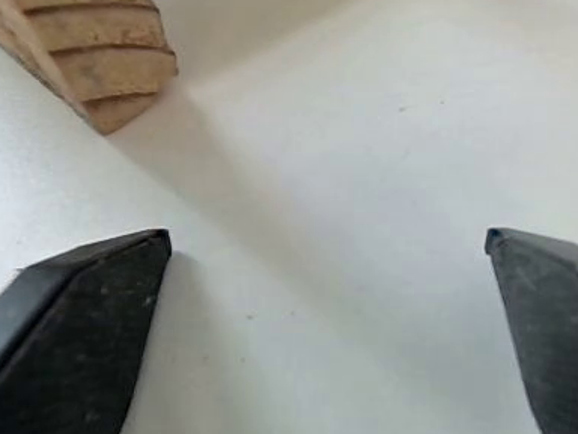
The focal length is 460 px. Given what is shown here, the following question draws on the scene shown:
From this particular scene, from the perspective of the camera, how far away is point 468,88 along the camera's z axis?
0.132m

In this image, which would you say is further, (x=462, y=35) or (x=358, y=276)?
(x=462, y=35)

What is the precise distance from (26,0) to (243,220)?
59mm

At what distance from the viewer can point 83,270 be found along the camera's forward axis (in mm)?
76

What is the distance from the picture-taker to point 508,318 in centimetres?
8.4

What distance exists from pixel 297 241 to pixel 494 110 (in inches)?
2.82

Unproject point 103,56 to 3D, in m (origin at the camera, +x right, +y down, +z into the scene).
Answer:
(-0.041, -0.036, 0.109)

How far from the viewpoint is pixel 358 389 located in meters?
0.089

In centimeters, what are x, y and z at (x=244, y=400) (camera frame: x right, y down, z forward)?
(-0.8, 3.5, 9.1)

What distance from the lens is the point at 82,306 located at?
75mm

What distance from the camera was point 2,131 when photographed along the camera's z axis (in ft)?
0.408

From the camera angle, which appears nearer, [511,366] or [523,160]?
[511,366]

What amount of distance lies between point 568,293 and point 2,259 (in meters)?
0.111

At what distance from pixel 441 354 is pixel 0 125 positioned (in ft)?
0.394

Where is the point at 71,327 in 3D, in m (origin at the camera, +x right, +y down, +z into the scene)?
(-0.032, 0.016, 0.072)

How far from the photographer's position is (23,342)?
0.064 meters

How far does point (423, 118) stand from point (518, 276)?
0.061 meters

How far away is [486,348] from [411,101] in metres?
0.072

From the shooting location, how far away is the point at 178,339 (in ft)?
0.320

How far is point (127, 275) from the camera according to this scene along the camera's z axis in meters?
0.086
